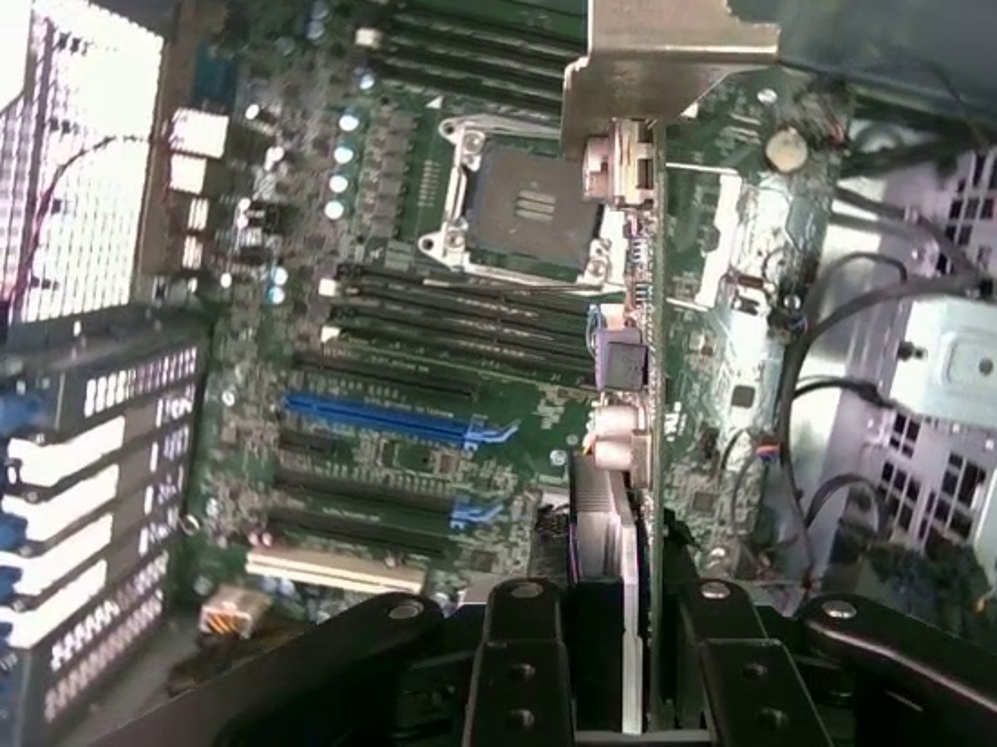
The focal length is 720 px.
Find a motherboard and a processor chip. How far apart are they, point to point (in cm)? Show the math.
Motherboard: at (424, 290), depth: about 34.5 cm
Processor chip: at (529, 208), depth: about 34.2 cm
Gap in the image plane: about 6.4 cm
Depth gap = 34.5 - 34.2 = 0.3 cm
Total distance = sqrt(gap in the image plane^2 + depth gap^2) = sqrt(6.4^2 + 0.3^2) = 6.4 cm
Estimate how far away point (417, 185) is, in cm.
34.0
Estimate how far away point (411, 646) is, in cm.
9.3
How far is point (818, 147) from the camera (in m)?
0.347
